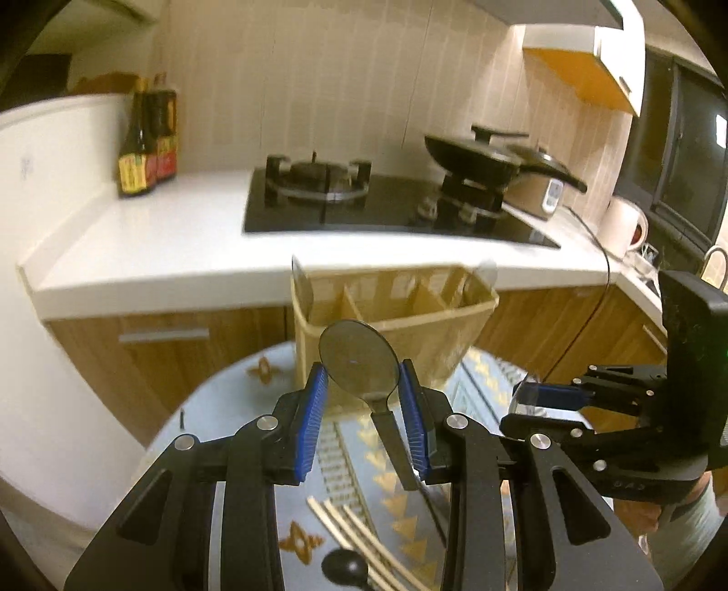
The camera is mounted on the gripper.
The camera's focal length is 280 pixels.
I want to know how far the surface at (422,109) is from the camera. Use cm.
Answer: 73.5 centimeters
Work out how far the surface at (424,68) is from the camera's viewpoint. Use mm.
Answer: 640 millimeters
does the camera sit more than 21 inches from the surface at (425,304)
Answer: no
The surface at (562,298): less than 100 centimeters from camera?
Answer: yes
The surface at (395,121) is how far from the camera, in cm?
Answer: 74.2 centimeters
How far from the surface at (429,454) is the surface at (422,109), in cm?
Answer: 95.7 centimeters
